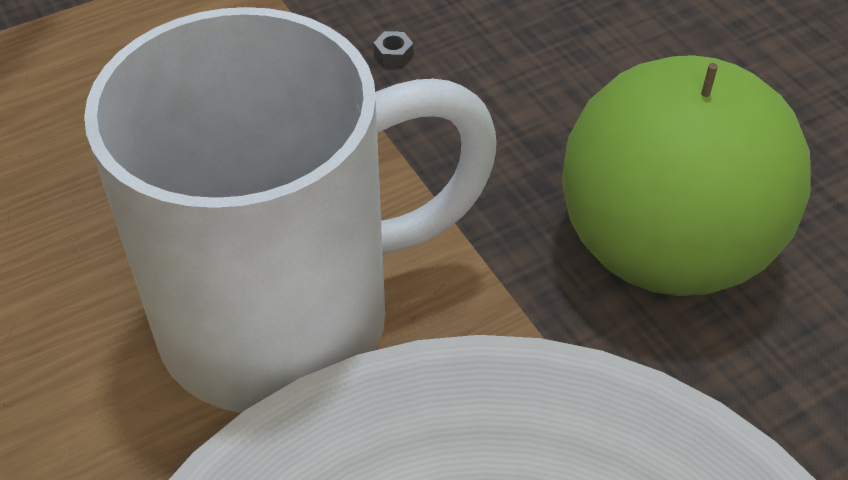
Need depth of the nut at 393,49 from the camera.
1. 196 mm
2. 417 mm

2

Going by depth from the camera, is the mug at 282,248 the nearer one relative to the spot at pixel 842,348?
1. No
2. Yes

2

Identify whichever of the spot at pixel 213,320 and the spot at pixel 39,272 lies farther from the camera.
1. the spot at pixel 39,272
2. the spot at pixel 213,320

1

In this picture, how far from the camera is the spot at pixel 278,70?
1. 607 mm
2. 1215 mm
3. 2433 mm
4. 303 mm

4

